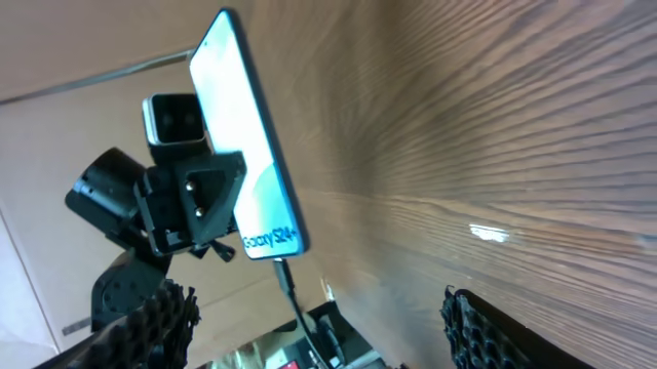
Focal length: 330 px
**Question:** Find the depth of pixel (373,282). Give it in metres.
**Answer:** 0.606 metres, roughly.

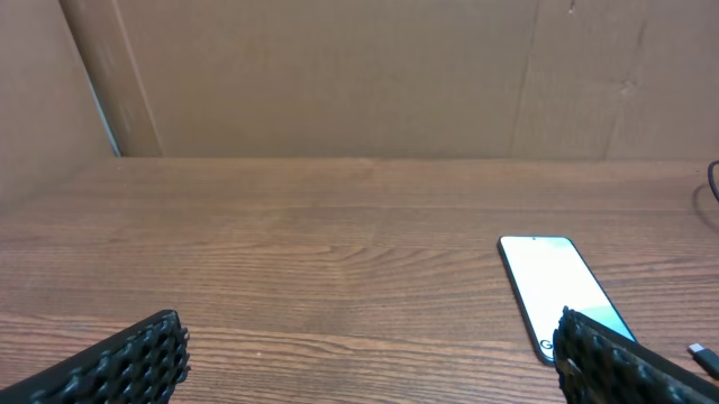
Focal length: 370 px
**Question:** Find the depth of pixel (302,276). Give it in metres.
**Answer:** 0.367 metres, roughly.

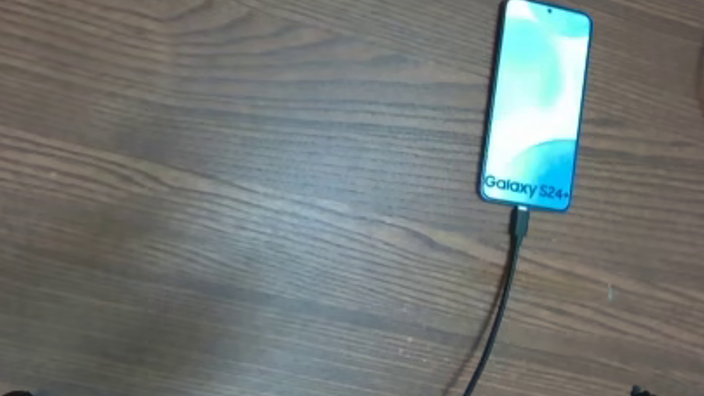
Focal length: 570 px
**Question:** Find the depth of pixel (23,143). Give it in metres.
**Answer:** 0.359 metres, roughly.

